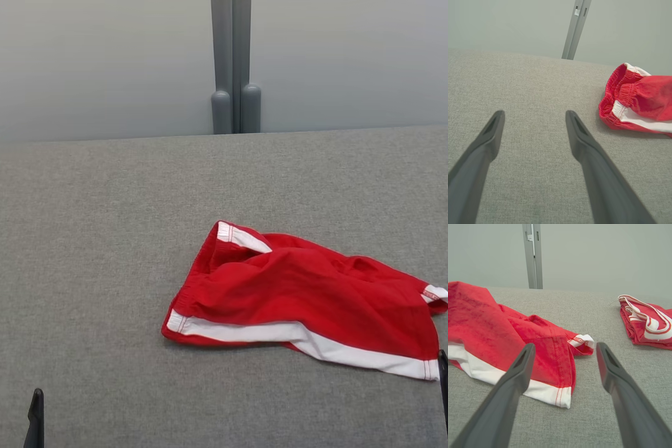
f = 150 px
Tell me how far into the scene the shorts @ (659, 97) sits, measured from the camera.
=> ~25.8 cm.
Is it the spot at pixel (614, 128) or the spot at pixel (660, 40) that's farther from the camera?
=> The spot at pixel (660, 40).
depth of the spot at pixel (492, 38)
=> ~69.4 cm.
